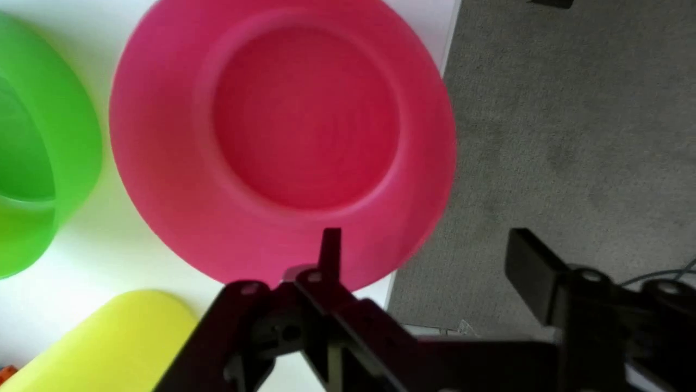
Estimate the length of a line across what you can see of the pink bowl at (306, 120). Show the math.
Actual size: about 14.6 cm
Edges: (112, 145), (454, 145)
Size in pixels = 454 - 112 = 342 px
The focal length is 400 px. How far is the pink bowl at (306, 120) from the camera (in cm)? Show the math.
Distance from the camera = focal length * actual size / size in pixels = 400 * 14.6 / 342 = 17.1 cm
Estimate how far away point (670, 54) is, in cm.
84.7
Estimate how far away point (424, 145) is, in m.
0.174
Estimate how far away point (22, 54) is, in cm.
15.1
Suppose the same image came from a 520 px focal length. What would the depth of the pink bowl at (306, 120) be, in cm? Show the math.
Distance from the camera = focal length * actual size / size in pixels = 520 * 14.6 / 342 = 22.2 cm
